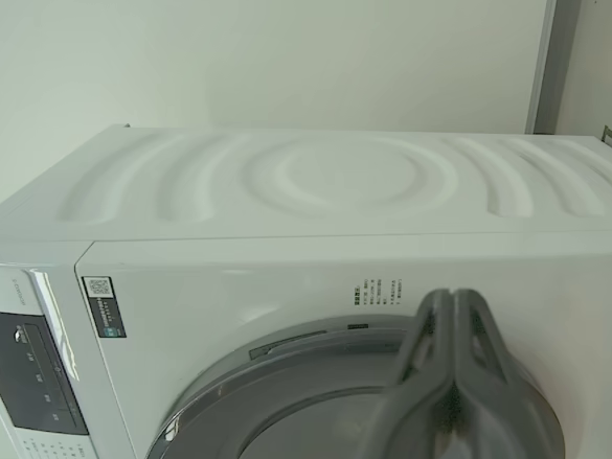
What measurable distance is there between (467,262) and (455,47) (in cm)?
66.8

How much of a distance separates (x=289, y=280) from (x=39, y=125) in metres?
0.837

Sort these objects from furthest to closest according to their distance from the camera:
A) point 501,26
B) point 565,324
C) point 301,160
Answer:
point 501,26 > point 301,160 > point 565,324

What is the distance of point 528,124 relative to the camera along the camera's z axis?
104.7cm

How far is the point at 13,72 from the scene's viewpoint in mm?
1105

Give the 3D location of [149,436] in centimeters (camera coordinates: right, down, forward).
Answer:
(-16.7, 22.3, 57.6)

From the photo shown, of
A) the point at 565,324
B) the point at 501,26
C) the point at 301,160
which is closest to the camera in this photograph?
the point at 565,324

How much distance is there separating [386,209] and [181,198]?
224 mm

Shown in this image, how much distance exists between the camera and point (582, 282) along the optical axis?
480 mm

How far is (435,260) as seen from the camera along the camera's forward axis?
0.486 meters

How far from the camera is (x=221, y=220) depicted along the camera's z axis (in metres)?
0.559

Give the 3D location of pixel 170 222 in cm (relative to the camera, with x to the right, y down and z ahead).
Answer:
(-13.1, -0.5, 56.1)

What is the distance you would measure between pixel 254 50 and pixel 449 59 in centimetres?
37.0

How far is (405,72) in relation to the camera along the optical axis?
104.3 centimetres

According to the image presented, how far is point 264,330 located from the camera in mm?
524

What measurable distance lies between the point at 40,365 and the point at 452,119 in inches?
33.28

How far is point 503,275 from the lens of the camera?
0.483 m

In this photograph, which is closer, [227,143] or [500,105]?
[227,143]

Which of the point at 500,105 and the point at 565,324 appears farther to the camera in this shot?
the point at 500,105

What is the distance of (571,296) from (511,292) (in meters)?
0.068

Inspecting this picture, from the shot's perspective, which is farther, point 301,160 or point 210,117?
point 210,117

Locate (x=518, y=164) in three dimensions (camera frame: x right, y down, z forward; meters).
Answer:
(0.292, -0.095, 0.686)

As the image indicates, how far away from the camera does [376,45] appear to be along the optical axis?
40.46 inches
